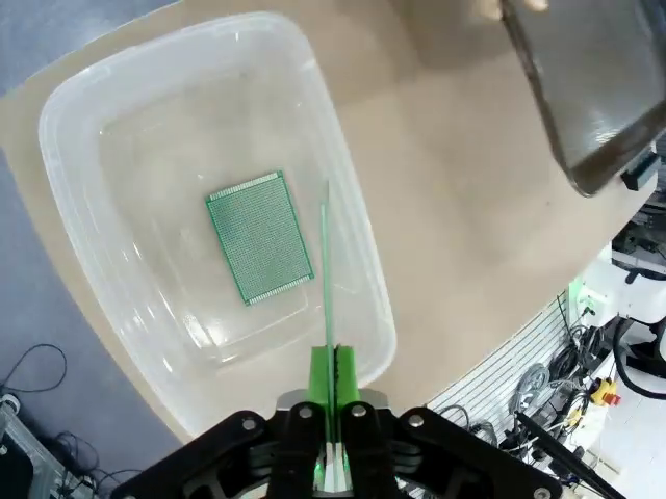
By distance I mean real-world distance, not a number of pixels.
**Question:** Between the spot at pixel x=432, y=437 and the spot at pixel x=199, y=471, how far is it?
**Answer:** Just about 6.3 centimetres.

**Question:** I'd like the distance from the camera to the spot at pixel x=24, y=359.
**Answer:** It's about 100.5 centimetres away.

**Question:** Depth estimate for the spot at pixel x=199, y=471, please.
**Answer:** Depth: 7.9 centimetres.

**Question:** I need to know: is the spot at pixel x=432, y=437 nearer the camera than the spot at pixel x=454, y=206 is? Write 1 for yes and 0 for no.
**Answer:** 1

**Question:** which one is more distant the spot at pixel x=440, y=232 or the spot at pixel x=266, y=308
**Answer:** The spot at pixel x=440, y=232, it's more distant.

